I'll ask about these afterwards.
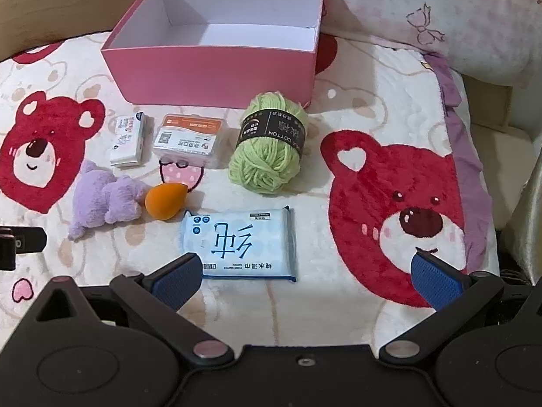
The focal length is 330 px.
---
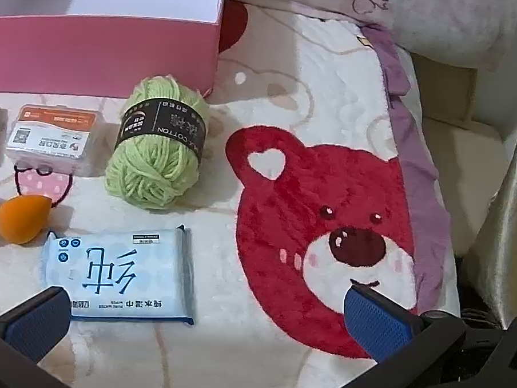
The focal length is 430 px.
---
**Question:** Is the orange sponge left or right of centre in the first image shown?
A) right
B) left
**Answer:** B) left

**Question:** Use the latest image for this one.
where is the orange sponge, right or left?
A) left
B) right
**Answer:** A) left

